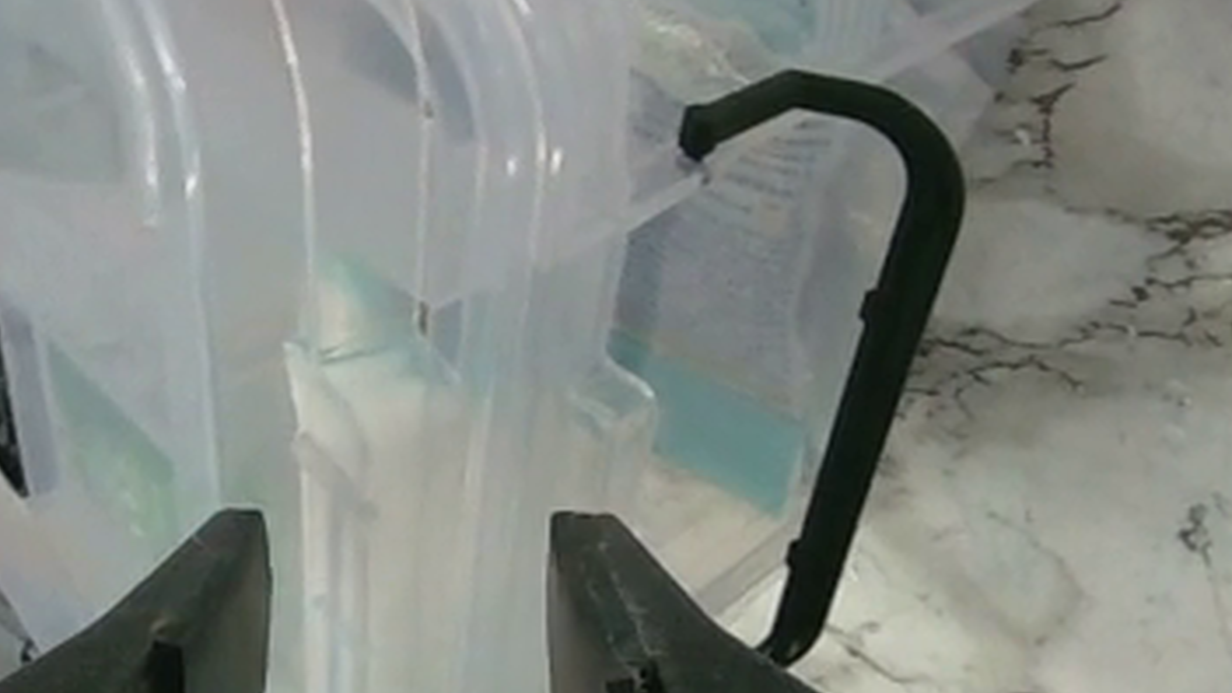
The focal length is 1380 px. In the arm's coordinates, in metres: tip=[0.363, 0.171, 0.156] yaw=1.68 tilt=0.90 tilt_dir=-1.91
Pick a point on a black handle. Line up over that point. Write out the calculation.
Black handle: pixel (897, 306)
Where the gripper would land: (519, 473)
Offset right in the picture ≈ 0.012 m
Offset up in the picture ≈ 0.007 m
Picture right, in the arm's axes = (cos(yaw), sin(yaw)) = (cos(1.68), sin(1.68)) = (-0.109, 0.994)
Picture up, in the arm's axes = (-sin(yaw), cos(yaw)) = (-0.994, -0.109)
Move = offset right × picture right + offset up × picture up = 0.012 × (-0.109, 0.994) + 0.007 × (-0.994, -0.109) = (-0.008, 0.011) m
Target = tip + move = (0.363, 0.171) + (-0.008, 0.011) = (0.355, 0.182) m
Length of the move = √((-0.008)² + 0.011²) = 0.014 m
Lined up before the move (within 0.02 m)? 0.014 < 0.02, so yes
